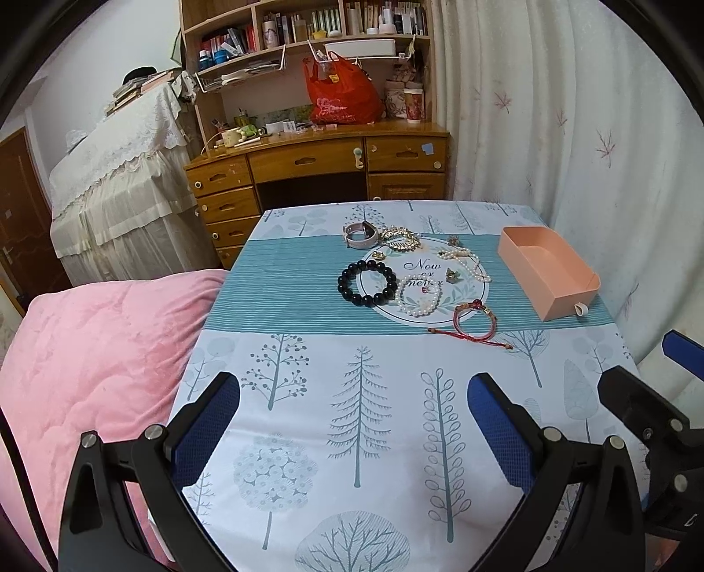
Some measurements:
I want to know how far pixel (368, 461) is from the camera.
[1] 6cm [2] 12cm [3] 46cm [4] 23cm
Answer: 4
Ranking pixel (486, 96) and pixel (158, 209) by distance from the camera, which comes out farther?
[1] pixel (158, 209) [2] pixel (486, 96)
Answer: 1
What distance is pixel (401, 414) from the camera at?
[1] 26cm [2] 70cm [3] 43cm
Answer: 1
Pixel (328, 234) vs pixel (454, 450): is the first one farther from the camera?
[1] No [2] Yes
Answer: 2
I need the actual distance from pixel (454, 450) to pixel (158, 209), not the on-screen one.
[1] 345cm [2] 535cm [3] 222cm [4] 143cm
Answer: 4
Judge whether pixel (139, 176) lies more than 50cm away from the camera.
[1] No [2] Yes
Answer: 2
